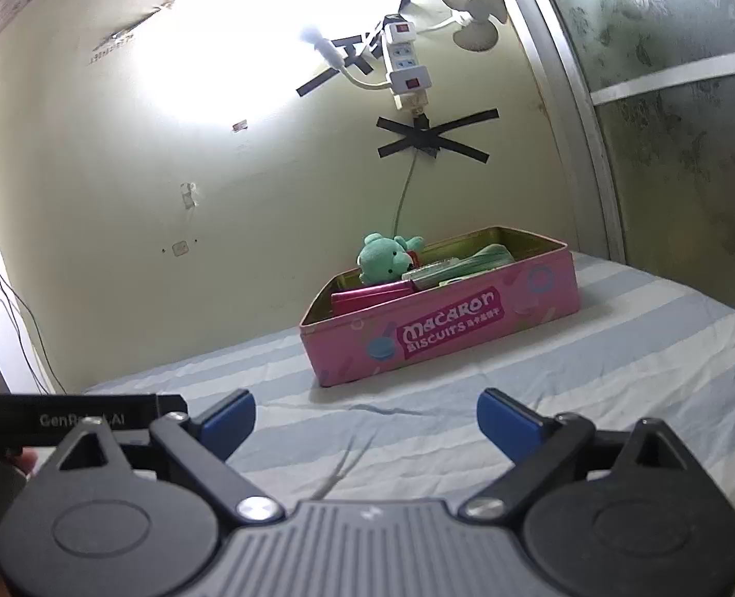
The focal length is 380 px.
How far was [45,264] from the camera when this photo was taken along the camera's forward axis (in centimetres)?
70.3

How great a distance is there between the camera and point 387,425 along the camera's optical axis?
31.8 centimetres

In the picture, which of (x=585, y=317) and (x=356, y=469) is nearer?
(x=356, y=469)

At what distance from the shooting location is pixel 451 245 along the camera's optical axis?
68.0cm

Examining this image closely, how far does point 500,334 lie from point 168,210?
643 mm

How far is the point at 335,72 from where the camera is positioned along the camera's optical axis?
60.8 cm

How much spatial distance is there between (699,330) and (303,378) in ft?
1.423

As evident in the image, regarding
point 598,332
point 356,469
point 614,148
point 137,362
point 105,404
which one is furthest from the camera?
point 137,362

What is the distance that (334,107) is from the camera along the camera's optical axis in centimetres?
62.7

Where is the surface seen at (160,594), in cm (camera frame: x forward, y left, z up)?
(3.3, 2.7, -3.8)

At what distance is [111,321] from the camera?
0.741 m

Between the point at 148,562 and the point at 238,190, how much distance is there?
705 mm

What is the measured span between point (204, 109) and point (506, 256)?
59.9 centimetres

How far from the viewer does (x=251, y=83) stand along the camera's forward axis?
613 mm

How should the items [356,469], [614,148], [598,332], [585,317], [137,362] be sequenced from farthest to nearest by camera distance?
1. [137,362]
2. [614,148]
3. [585,317]
4. [598,332]
5. [356,469]

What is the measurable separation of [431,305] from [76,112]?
87.5 centimetres

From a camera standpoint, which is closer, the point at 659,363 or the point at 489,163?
the point at 659,363

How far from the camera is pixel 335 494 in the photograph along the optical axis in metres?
0.254

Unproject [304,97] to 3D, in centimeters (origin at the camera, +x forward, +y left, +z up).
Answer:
(62.2, 11.4, 36.3)

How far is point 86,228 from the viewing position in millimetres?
682

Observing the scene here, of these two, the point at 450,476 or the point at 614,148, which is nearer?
the point at 450,476

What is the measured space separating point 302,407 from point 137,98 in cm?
70.4

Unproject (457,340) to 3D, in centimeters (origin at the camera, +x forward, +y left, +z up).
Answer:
(39.1, -9.4, -4.4)
